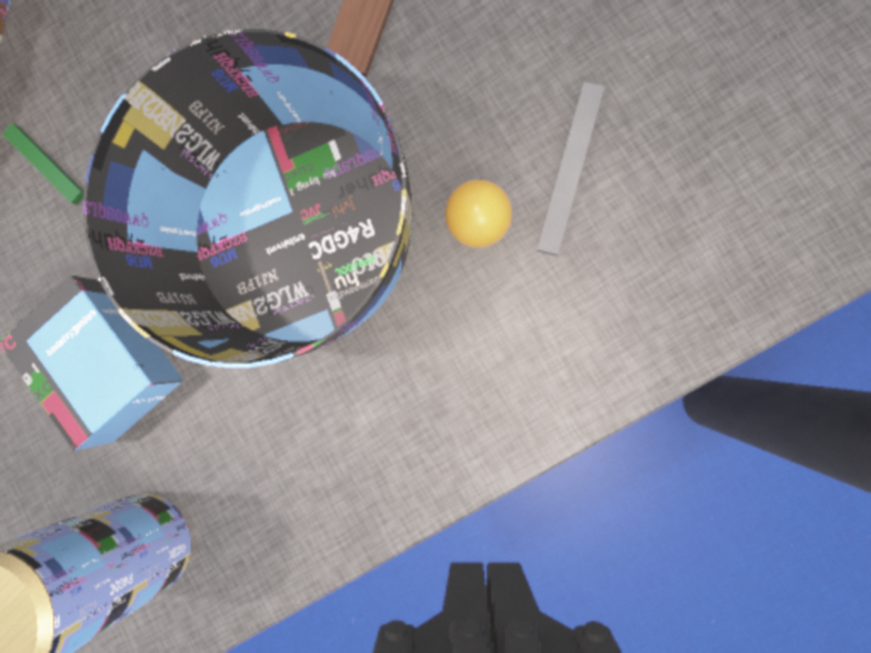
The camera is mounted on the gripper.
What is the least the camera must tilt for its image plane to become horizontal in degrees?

9°

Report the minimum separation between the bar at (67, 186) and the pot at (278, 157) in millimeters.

85 mm

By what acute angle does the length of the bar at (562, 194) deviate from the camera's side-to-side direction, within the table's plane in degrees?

74°

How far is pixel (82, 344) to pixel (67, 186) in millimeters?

122 mm

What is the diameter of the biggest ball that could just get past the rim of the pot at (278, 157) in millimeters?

172 mm

